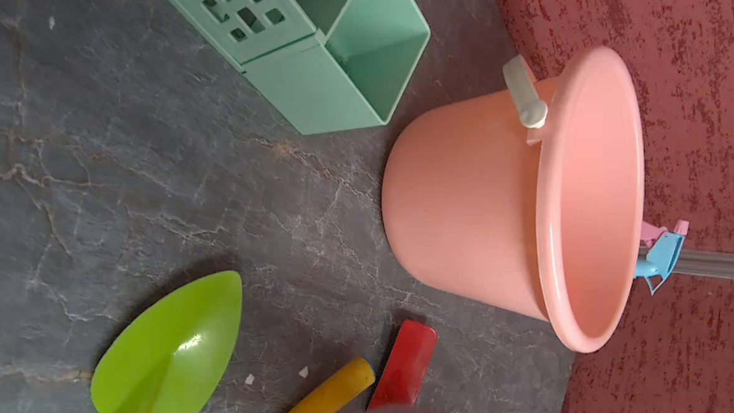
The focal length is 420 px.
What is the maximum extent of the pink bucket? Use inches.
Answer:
approx. 9.8in
